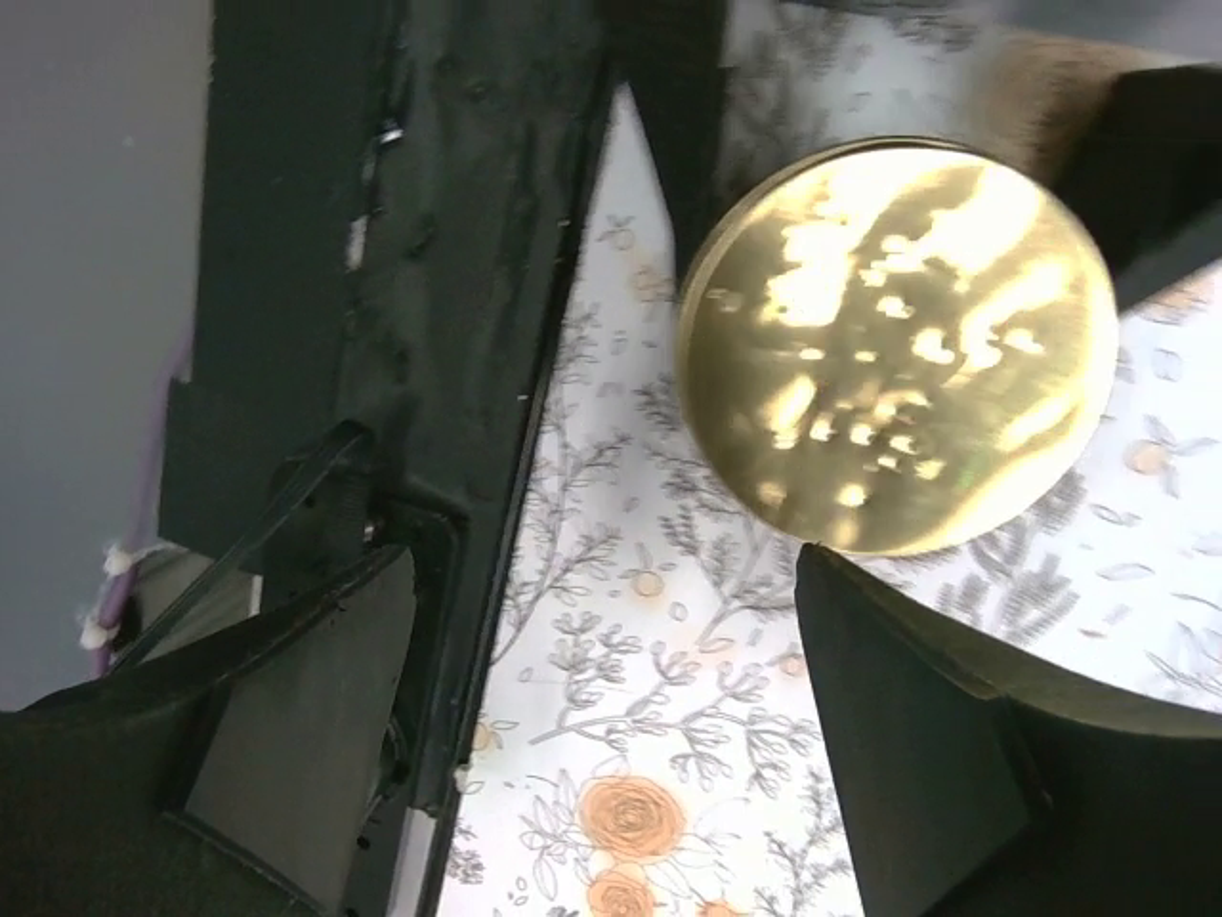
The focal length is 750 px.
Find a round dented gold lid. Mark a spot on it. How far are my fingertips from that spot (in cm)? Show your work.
Where the fingertips would meet: at (604, 563), depth ~ 14.9 cm
Round dented gold lid: at (898, 325), depth ~ 15.2 cm
Ahead = object depth - fingertip depth = 15.2 - 14.9 = 0.3 cm
Right of the fingertips ~ 6.0 cm
Down from the fingertips ~ -4.8 cm
Distance = sqrt(ahead**2 + right**2 + down**2) = sqrt(0.3**2 + 6.0**2 + (-4.8)**2) = 7.7 cm
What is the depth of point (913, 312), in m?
0.15
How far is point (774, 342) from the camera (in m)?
0.16
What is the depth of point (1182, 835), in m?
0.05
